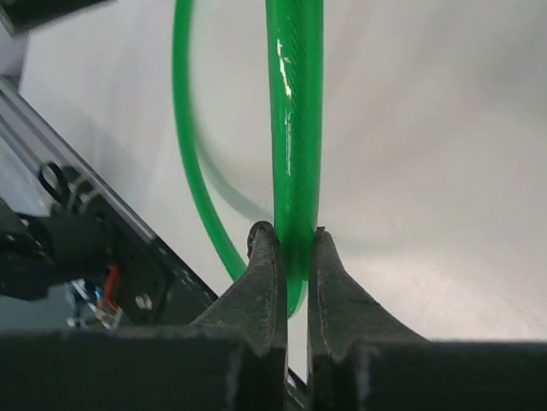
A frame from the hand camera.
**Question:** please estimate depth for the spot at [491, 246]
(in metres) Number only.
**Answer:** 0.237

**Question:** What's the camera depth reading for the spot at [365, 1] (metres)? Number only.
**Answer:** 0.271

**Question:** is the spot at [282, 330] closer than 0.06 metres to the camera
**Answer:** No.

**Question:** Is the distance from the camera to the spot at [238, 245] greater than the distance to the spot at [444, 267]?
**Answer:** Yes.

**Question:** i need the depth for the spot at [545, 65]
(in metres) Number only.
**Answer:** 0.212

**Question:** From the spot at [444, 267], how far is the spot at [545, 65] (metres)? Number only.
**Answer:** 0.117

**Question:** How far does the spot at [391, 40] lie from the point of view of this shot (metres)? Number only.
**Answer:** 0.262

